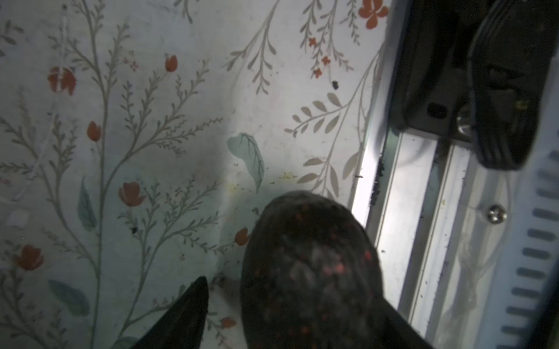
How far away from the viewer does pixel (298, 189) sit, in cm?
10.3
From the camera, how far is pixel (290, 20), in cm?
9.8
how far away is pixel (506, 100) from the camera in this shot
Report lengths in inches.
3.7
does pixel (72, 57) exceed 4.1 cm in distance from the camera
yes
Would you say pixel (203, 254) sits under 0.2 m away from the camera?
yes
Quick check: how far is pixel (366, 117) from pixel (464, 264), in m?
0.096
